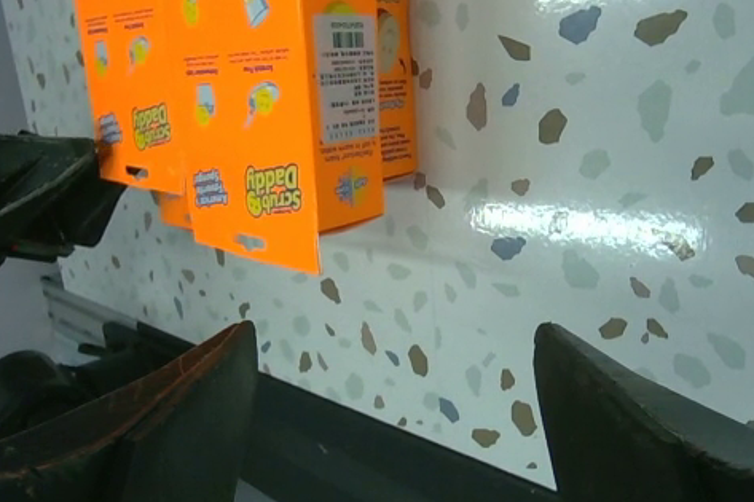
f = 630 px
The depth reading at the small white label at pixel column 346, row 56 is twenty-five centimetres.
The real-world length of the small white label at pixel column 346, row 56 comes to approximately five centimetres.
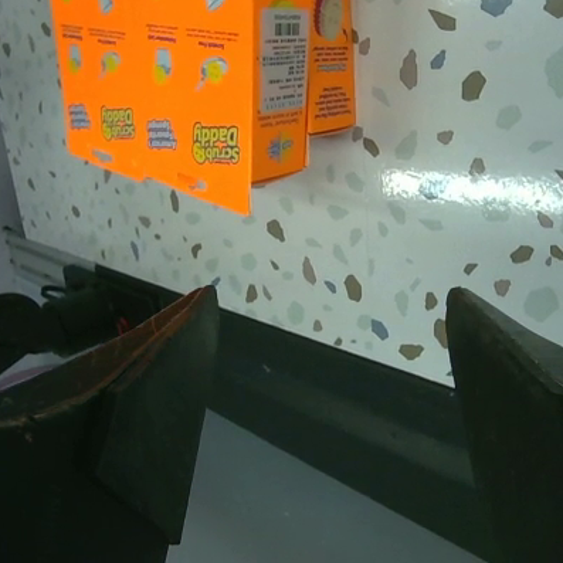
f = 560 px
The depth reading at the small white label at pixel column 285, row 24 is twenty-seven centimetres.
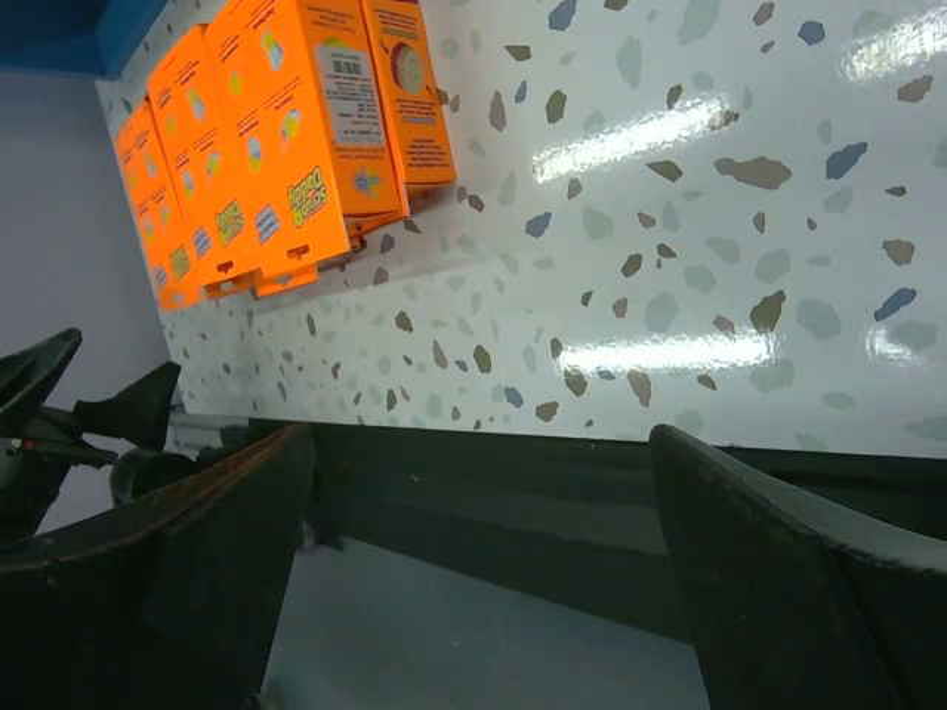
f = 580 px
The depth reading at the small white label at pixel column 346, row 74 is thirty centimetres.
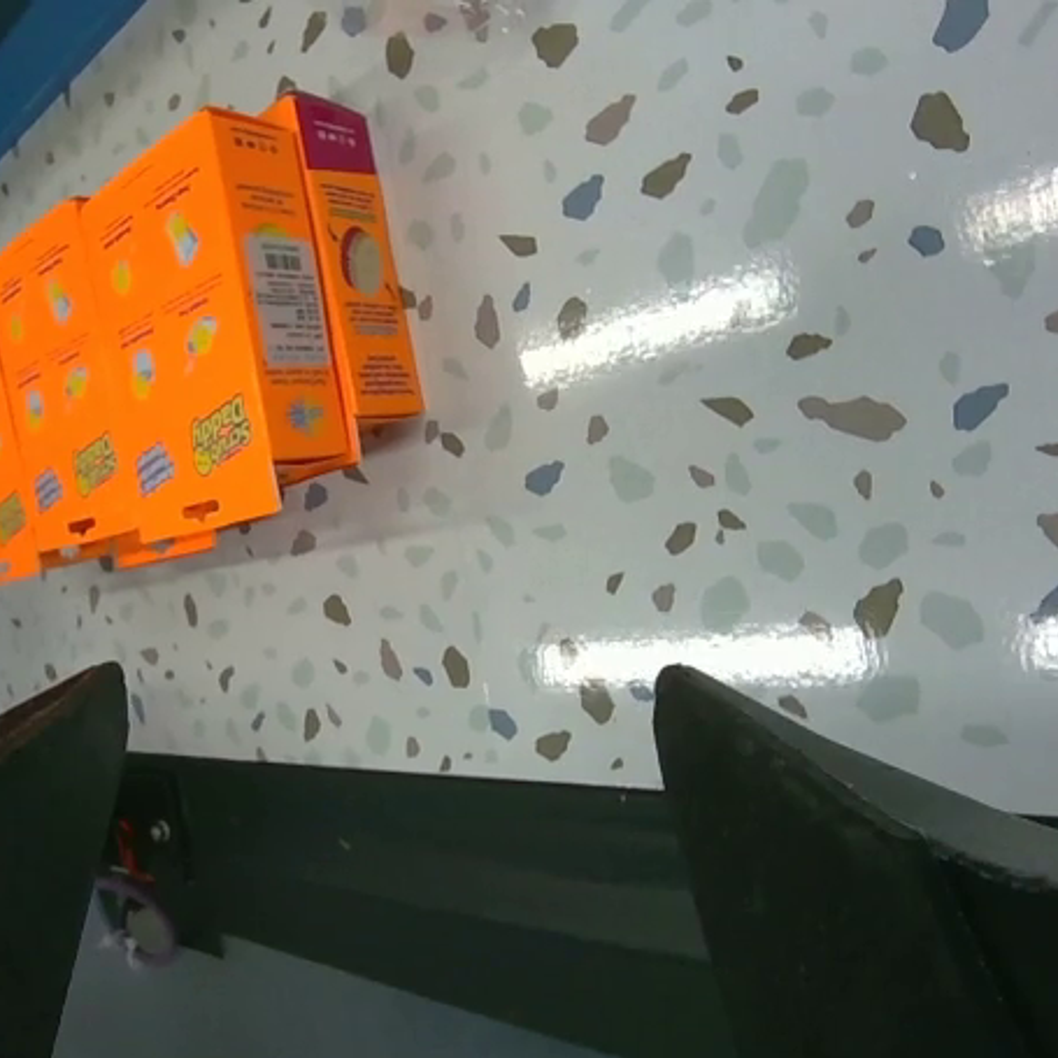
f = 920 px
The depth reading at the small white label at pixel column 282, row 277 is thirty-five centimetres.
